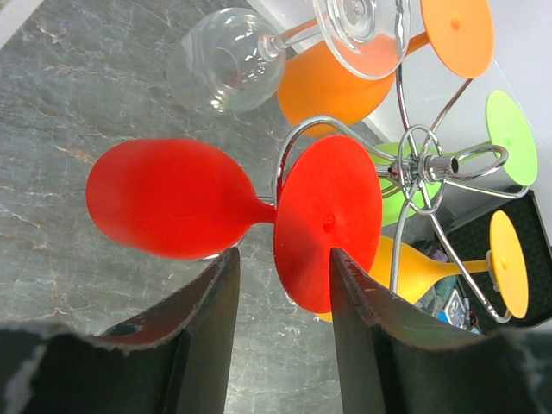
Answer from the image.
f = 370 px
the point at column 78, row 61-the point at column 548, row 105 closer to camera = the point at column 78, row 61
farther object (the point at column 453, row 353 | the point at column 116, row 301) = the point at column 116, row 301
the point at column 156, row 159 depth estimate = 20.9 cm
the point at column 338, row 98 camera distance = 31.1 cm
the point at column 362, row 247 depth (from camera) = 17.2 cm
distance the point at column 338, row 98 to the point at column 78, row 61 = 29.4 cm
